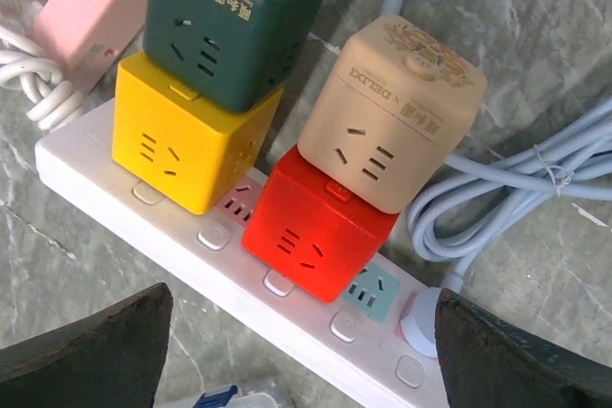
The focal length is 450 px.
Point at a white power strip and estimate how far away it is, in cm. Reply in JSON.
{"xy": [338, 336], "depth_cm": 22.6}
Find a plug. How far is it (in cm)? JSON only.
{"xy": [399, 101], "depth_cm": 16.2}
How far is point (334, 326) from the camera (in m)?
0.227
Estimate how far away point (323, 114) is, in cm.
18.0
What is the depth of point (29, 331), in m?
0.366
